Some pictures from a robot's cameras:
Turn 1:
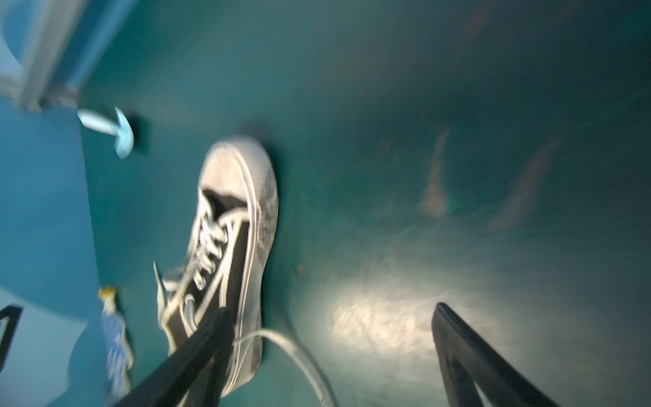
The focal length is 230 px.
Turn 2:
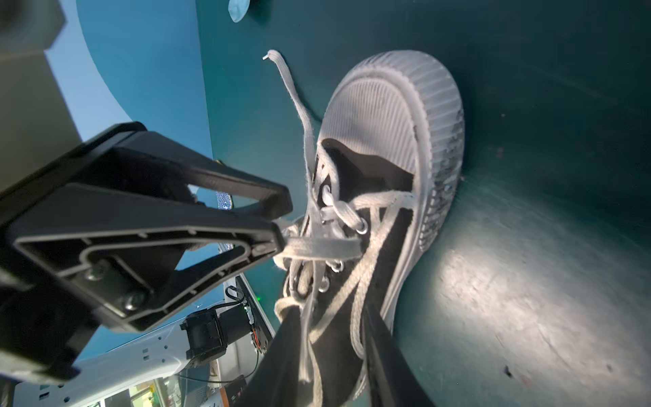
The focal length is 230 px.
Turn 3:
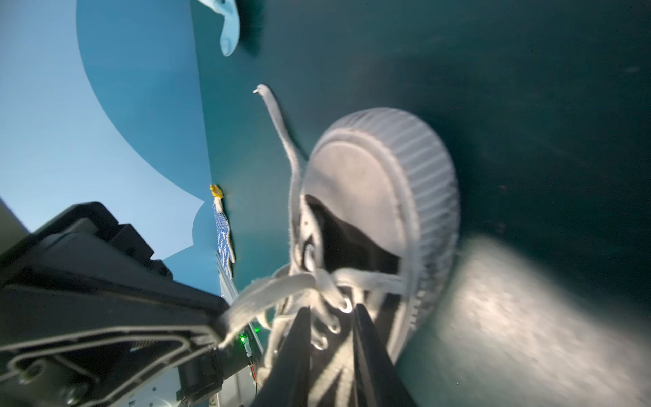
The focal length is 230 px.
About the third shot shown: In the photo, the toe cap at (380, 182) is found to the right of the gripper.
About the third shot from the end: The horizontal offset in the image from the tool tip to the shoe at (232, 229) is 3.3 inches left.
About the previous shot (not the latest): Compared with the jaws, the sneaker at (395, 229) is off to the right.
